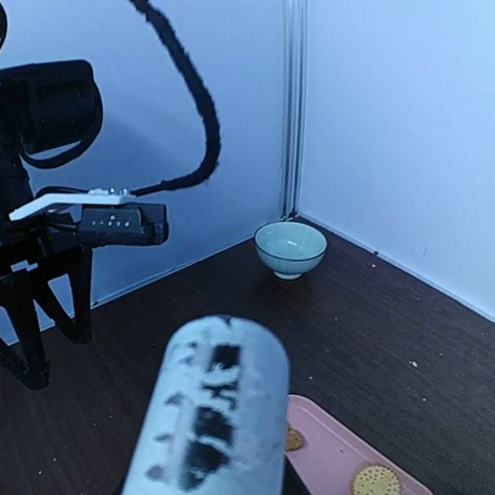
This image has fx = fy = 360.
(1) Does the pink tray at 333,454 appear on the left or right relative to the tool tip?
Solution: I'm going with right.
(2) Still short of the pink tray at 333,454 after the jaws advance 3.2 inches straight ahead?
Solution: Yes.
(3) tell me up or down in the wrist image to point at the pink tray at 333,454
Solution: Down, toward the pink tray at 333,454.
